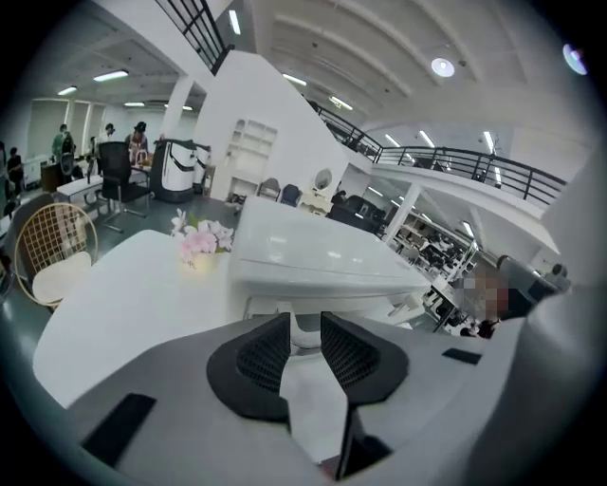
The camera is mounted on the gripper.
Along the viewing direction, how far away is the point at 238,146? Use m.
2.56 m.

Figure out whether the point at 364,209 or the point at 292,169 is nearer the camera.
The point at 364,209.

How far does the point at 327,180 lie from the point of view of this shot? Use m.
3.59 m.

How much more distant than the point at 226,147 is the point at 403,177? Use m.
0.97 m.

